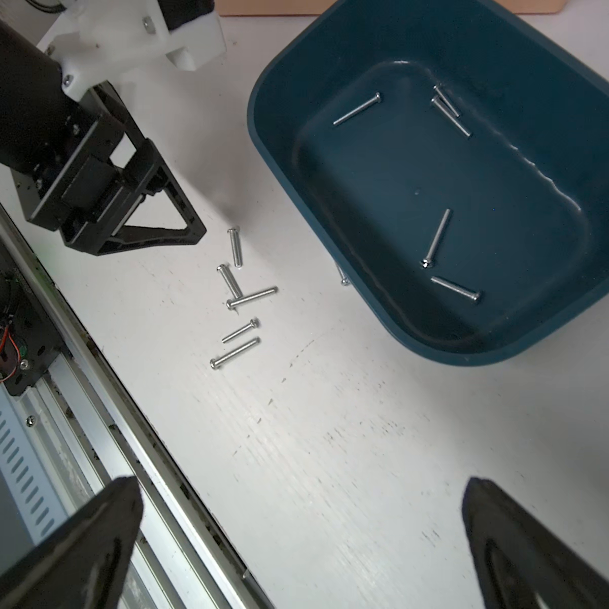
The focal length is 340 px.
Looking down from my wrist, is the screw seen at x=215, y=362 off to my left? yep
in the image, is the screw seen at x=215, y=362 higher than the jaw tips yep
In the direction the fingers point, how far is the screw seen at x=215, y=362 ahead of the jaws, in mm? 169mm
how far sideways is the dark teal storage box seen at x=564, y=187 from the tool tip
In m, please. right by 0.182m
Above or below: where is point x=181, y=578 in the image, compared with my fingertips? below
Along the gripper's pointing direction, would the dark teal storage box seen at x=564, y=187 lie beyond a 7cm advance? yep
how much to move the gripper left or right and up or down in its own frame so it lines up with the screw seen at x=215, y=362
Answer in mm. left by 65mm, then down by 79mm
